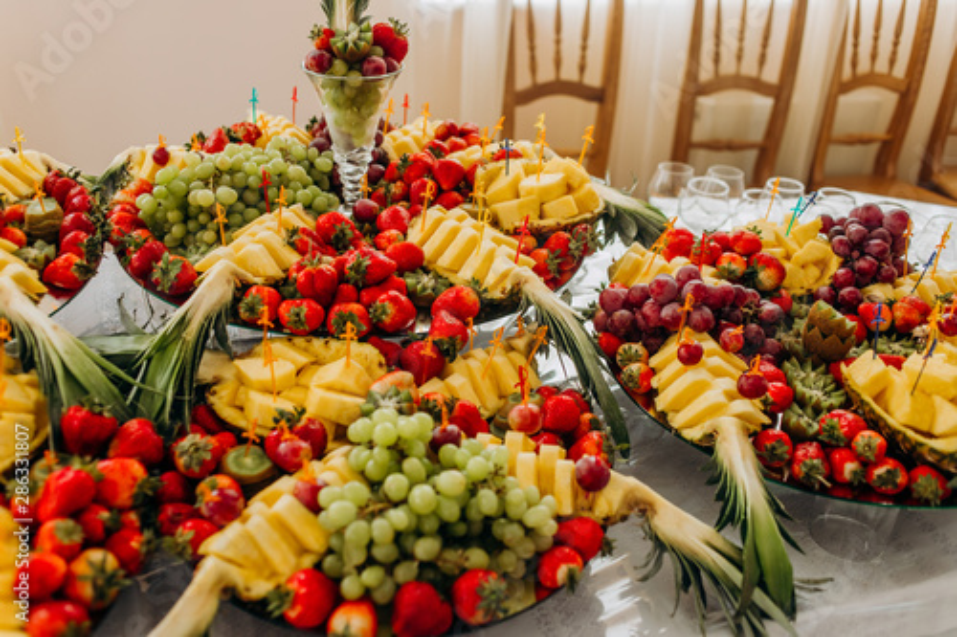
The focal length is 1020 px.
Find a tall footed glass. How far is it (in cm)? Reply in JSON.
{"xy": [353, 121], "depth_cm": 117.0}
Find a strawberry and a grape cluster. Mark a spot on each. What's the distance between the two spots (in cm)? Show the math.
Strawberry: pixel (66, 494), depth ≈ 71.0 cm
Grape cluster: pixel (427, 509), depth ≈ 72.6 cm
Difference across the image ≈ 25.2 cm
Depth difference = 72.6 − 71.0 = 1.6 cm
Distance = √(difference across the image² + depth difference²) = √(25.2² + 1.6²) = 25.3 cm
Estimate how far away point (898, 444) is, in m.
0.866
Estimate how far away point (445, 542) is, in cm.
74.5
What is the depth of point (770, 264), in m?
1.080
